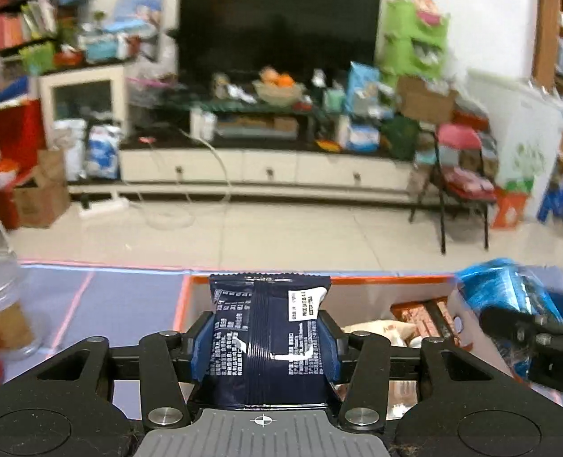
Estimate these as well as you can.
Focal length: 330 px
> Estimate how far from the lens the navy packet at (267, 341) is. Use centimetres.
13.6 centimetres
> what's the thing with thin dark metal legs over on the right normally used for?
it's a chair, so it's normally used for sitting on.
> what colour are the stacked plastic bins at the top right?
bright green
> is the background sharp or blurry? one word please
blurry
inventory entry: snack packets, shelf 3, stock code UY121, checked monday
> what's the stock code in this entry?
it's UY121
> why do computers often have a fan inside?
the fan moves air over hot parts so they don't overheat.
